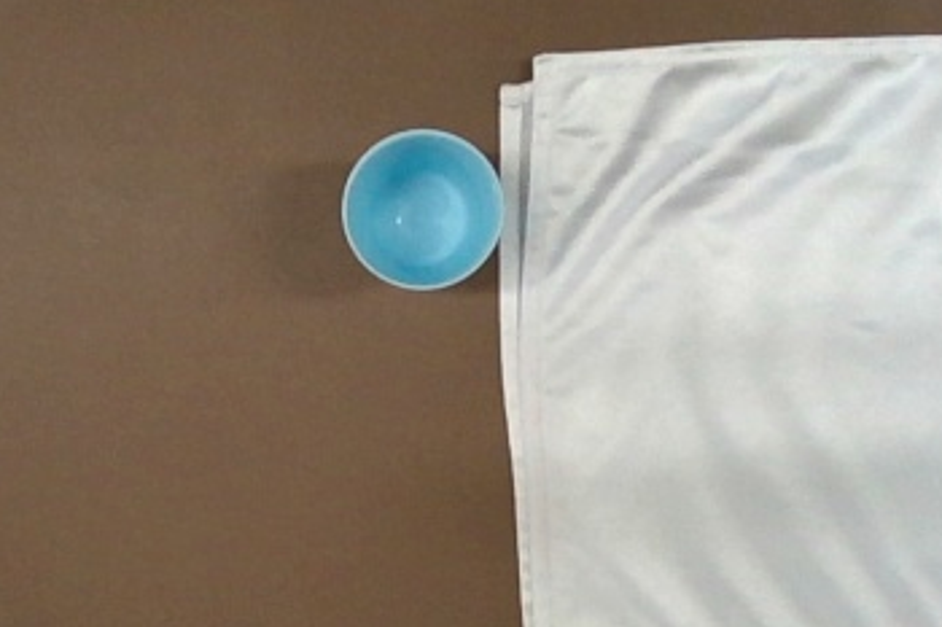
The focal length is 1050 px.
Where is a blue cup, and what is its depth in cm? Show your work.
Pixel: (423, 200)
Opposite edges: (422, 130), (422, 289)
Apparent size = 289 - 130 = 159 px
Physical size: about 8.3 cm
Distance from the camera = focal length * physical size / apparent size = 1050 * 8.3 / 159 = 54.8 cm
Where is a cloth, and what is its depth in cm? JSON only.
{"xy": [854, 297], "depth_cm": 56.9}
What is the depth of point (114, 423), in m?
0.597
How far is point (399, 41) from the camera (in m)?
0.577
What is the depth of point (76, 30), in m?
0.585
